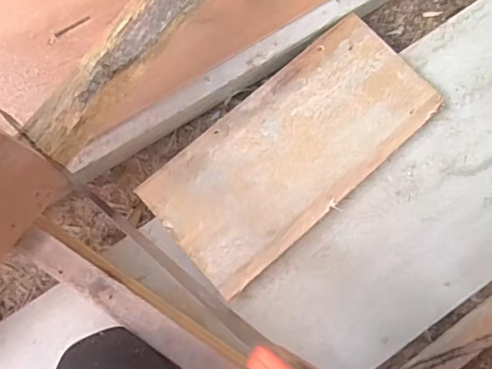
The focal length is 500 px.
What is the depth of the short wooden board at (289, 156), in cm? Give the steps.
Edge pixels: (182, 250), (400, 57)
Actual size: about 37.2 cm
Apparent size = sqrt((400 - 182)^2 + (250 - 57)^2) = 291 px
Distance from the camera = focal length * actual size / apparent size = 500 * 37.2 / 291 = 63.9 cm
